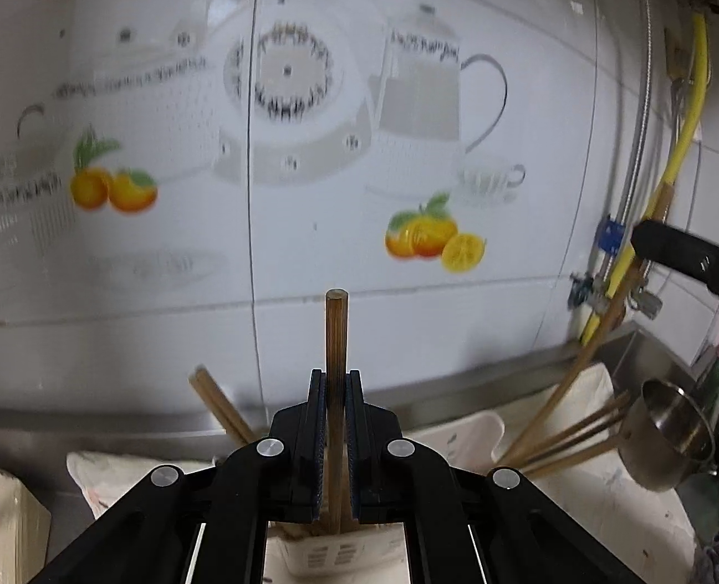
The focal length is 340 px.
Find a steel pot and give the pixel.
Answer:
[666,441]

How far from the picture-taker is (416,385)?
0.345 m

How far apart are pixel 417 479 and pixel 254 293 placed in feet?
0.656

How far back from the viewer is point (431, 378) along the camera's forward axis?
354 mm

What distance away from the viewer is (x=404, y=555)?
10.06 inches

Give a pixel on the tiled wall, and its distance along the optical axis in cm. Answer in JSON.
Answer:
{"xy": [276, 102], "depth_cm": 18.4}

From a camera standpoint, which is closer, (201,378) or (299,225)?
(201,378)

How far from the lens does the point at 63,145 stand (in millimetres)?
142

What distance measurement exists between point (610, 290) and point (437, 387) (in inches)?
11.62

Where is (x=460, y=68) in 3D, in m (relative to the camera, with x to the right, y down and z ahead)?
(0.078, -0.165, 0.206)

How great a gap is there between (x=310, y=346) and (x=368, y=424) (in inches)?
7.68

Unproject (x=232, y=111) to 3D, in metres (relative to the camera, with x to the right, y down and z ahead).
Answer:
(-0.076, -0.111, 0.178)

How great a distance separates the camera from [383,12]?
0.563 feet

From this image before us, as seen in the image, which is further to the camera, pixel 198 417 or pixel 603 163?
pixel 603 163

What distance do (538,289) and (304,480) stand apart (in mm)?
355

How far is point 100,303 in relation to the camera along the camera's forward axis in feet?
0.660

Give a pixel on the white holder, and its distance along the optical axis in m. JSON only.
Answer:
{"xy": [332, 553], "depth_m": 0.195}

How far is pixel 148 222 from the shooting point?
0.626 ft

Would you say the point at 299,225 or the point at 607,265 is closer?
the point at 299,225

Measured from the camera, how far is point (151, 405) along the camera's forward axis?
25.8 centimetres
